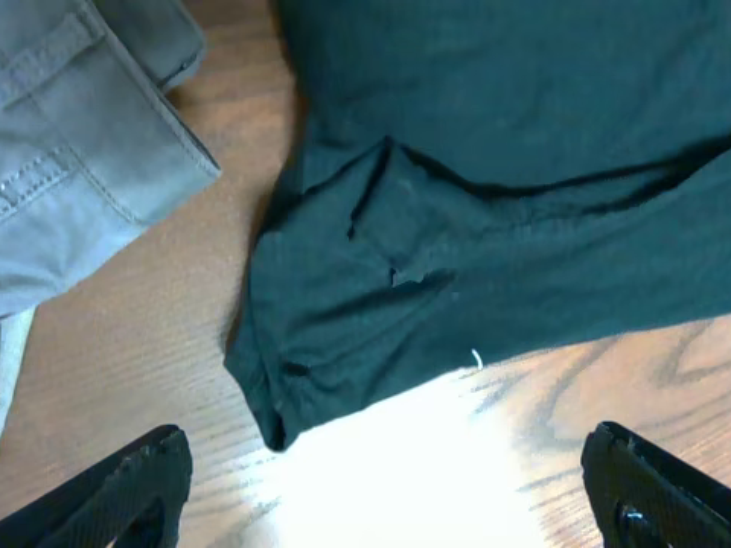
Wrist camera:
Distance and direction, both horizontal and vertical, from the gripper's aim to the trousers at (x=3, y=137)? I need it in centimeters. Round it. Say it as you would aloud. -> left: thirteen centimetres; up: four centimetres
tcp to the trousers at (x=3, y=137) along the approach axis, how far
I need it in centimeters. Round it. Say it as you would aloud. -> ten centimetres
